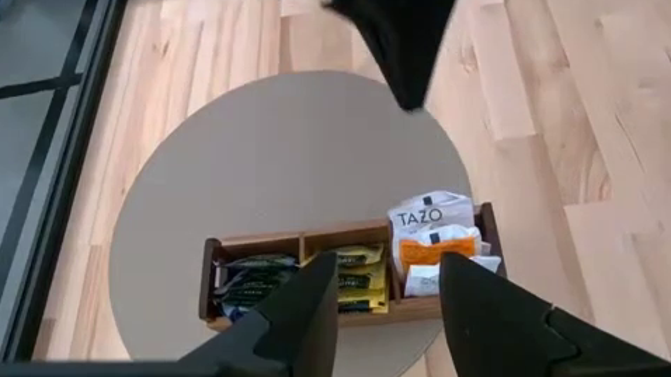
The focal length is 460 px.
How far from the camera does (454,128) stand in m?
0.467

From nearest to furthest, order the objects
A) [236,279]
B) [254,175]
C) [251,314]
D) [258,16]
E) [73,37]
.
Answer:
[251,314], [236,279], [254,175], [258,16], [73,37]

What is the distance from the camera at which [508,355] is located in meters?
0.069

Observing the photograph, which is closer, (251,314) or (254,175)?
(251,314)

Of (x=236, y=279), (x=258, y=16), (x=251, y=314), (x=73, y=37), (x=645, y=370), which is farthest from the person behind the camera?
(x=73, y=37)

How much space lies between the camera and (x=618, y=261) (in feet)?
1.215

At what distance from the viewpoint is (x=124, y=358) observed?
16.97 inches

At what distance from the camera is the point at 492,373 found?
0.245 feet

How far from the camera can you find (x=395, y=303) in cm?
34.0

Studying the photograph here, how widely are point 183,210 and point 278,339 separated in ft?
1.499

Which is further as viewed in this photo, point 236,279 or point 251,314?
point 236,279

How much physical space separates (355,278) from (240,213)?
173mm

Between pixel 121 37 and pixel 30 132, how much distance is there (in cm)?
158.2

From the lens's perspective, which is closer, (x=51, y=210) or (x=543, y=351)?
(x=543, y=351)

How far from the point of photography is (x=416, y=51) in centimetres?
24.6

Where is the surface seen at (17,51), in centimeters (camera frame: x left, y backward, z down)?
(152.9, -222.2, -66.1)

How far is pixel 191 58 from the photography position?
0.611 m

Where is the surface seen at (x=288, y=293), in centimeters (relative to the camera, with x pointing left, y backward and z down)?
(0.8, -8.2, 1.9)

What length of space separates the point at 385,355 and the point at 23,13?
9.108ft

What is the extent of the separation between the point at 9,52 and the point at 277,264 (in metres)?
2.504

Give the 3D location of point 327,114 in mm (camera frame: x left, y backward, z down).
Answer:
(8, -513, -83)

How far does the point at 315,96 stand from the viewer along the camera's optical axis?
529 mm

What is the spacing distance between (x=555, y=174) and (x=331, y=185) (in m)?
0.215
